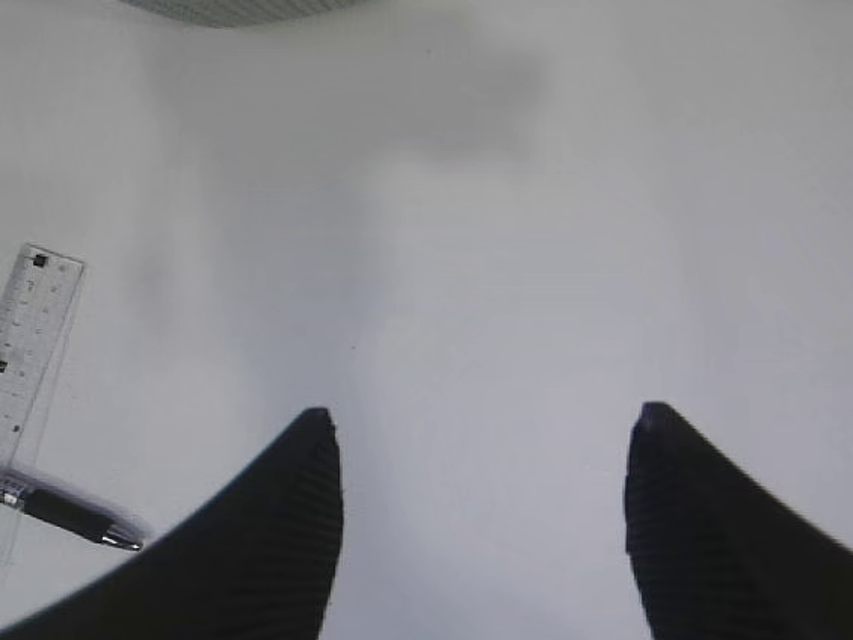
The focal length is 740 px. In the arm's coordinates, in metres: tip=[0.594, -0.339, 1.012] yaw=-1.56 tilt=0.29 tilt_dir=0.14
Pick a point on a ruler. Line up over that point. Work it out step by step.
Ruler: pixel (38, 296)
Spot straight below the gripper: (486, 263)
Offset right in the image ≈ -0.203 m
Offset up in the image ≈ -0.015 m
Image right, in the arm's axes = (cos(yaw), sin(yaw)) = (cos(-1.56), sin(-1.56)) = (0.011, -1.000)
Image up, in the arm's axes = (-sin(yaw), cos(yaw)) = (1.000, 0.011)
Move = offset right × image right + offset up × image up = -0.203 × (0.011, -1.000) + (-0.015) × (1.000, 0.011) = (-0.017, 0.203) m
New position = tip + move = (0.594, -0.339) + (-0.017, 0.203) = (0.577, -0.136) m
Distance to move = √((-0.017)² + 0.203²) = 0.204 m
Lined up already (within 0.02 m)? 0.204 ≥ 0.02, so no
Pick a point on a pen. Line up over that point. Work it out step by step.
Pen: pixel (49, 504)
Spot straight below the gripper: (486, 263)
Offset right in the image ≈ -0.196 m
Offset up in the image ≈ -0.107 m
Image right, in the arm's axes = (cos(yaw), sin(yaw)) = (cos(-1.56), sin(-1.56)) = (0.011, -1.000)
Image up, in the arm's axes = (-sin(yaw), cos(yaw)) = (1.000, 0.011)
Move = offset right × image right + offset up × image up = -0.196 × (0.011, -1.000) + (-0.107) × (1.000, 0.011) = (-0.109, 0.195) m
New position = tip + move = (0.594, -0.339) + (-0.109, 0.195) = (0.485, -0.144) m
Distance to move = √((-0.109)² + 0.195²) = 0.223 m
Lined up already (within 0.02 m)? 0.223 ≥ 0.02, so no
